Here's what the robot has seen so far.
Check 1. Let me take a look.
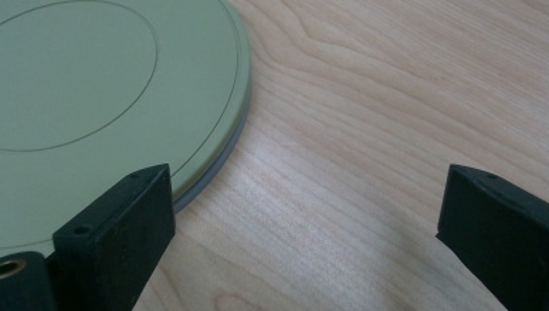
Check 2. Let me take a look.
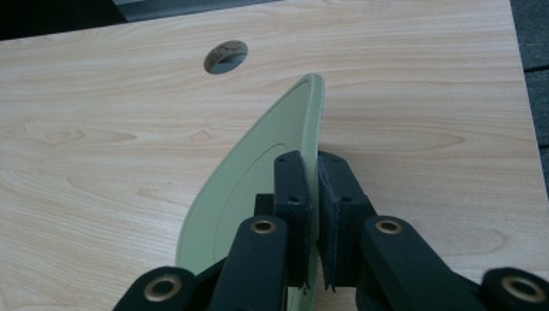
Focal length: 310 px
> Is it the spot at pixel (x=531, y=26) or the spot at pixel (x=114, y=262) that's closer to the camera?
spot at pixel (x=114, y=262)
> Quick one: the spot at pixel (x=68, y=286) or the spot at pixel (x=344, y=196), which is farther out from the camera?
spot at pixel (x=68, y=286)
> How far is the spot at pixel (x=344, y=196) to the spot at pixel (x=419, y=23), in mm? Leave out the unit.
245
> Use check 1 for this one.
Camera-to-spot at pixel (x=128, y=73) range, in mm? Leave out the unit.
136
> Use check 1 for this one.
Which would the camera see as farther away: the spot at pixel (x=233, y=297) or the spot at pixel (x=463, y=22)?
spot at pixel (x=463, y=22)
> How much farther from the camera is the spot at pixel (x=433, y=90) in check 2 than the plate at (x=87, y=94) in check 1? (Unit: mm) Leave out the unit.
92
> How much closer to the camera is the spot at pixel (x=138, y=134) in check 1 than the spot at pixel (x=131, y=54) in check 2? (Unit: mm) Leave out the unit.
259
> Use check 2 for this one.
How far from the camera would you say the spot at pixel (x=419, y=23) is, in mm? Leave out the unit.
263
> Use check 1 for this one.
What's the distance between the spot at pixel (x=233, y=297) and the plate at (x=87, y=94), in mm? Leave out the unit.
102
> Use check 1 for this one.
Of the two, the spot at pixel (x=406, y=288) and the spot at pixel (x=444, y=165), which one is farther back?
spot at pixel (x=444, y=165)
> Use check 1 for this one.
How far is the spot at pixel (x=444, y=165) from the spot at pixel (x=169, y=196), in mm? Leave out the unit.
108
